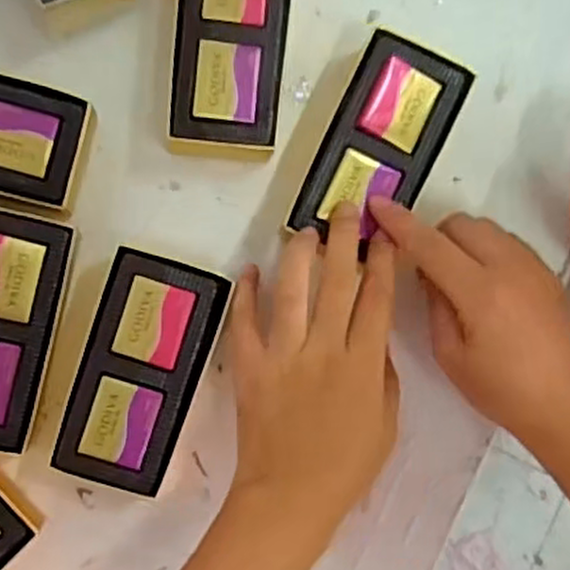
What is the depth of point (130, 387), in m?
0.361
